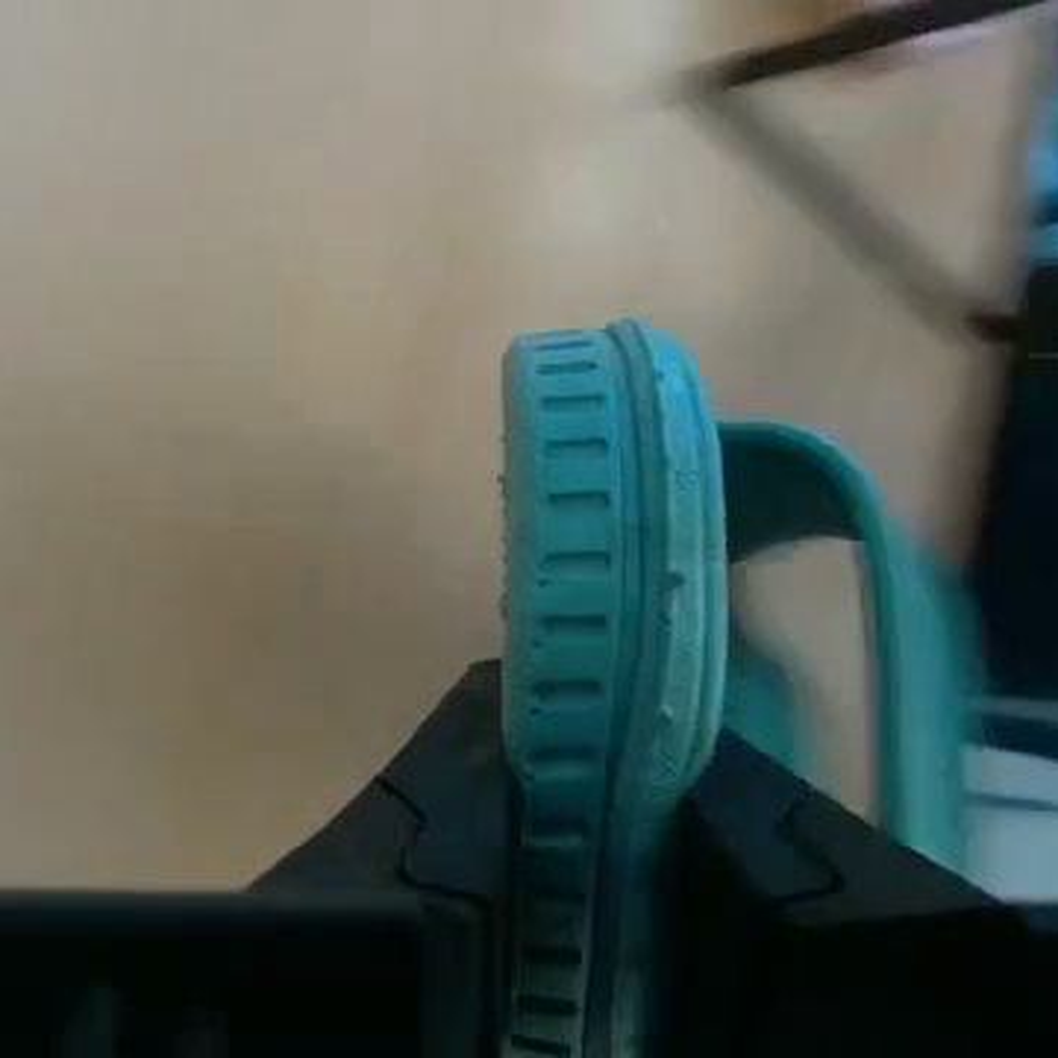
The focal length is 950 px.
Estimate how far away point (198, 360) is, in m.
0.191
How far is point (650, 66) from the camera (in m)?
0.268
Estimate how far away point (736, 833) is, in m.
0.066
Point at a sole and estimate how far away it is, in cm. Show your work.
Location: (618, 606)
Opposite edges: (506, 689), (721, 689)
Size in the image = 721 - 506 = 215 px
Actual size: about 1.7 cm
Distance = focal length * actual size / size in the image = 950 * 1.7 / 215 = 7.5 cm
